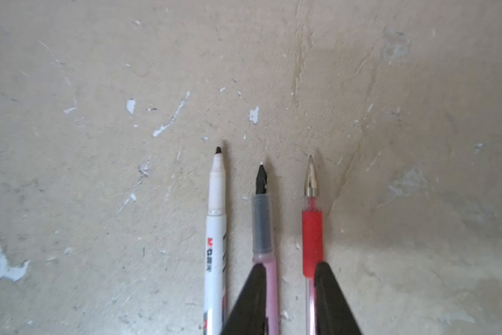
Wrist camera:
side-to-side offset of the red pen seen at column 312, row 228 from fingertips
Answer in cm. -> right 1.2
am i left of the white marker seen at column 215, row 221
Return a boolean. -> False
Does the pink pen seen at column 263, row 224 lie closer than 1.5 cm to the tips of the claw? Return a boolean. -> False
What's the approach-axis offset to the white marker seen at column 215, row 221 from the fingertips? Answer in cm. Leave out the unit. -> 3.8
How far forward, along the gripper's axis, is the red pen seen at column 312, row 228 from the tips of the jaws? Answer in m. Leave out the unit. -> 0.035
